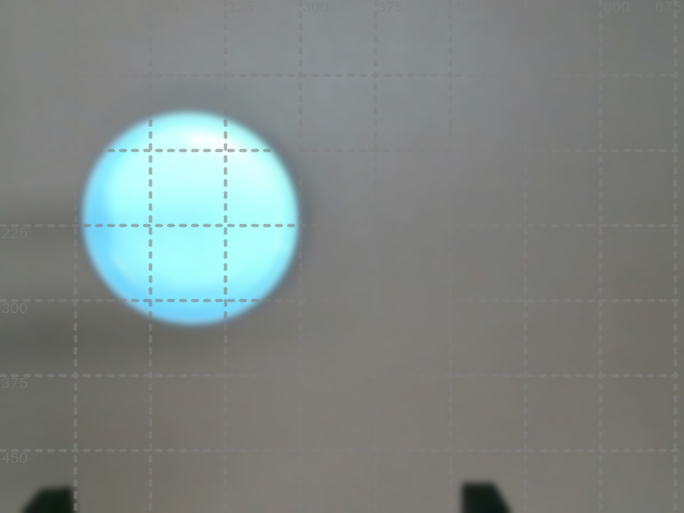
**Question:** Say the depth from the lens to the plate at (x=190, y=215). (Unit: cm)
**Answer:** 58.4 cm

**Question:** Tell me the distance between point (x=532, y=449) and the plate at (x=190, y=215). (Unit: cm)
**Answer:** 42.0 cm

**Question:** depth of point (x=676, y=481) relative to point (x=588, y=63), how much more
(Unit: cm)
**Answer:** 10.1 cm

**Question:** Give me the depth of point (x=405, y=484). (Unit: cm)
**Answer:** 66.7 cm

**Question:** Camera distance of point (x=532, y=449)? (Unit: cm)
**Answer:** 68.3 cm

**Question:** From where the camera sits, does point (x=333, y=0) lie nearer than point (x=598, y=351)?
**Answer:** yes

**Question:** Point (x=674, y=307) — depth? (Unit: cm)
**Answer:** 68.0 cm

